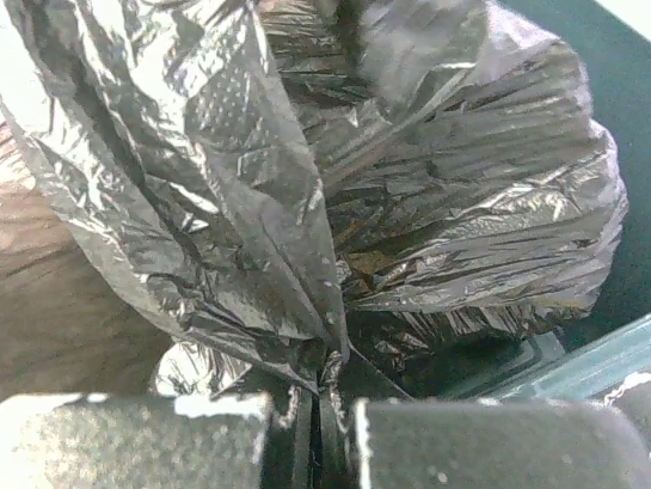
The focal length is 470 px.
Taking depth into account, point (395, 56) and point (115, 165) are 4.3 inches apart.
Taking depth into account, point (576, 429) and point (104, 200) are 3.6 inches apart.
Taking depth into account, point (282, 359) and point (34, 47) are 3.0 inches apart.
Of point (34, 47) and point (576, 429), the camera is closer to point (576, 429).
